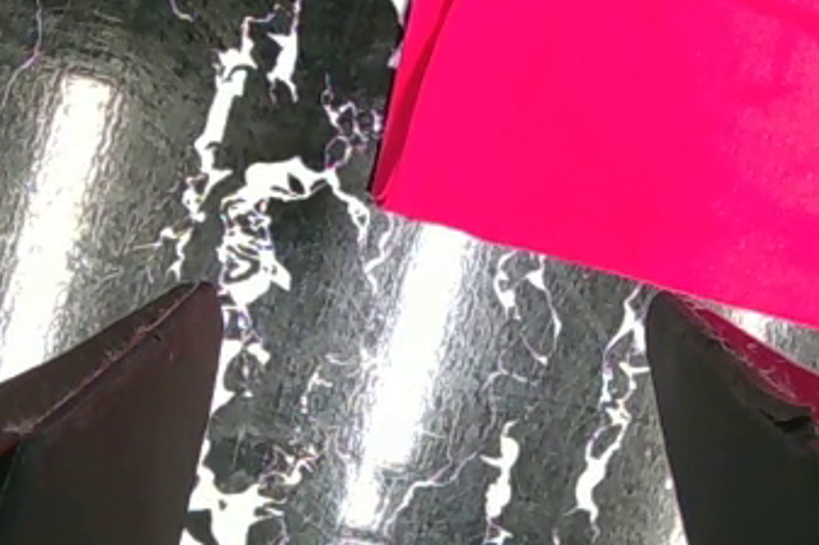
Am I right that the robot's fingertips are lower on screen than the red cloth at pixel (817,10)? Yes
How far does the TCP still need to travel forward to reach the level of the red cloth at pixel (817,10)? About 18.6 cm
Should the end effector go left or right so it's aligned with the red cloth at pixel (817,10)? Right
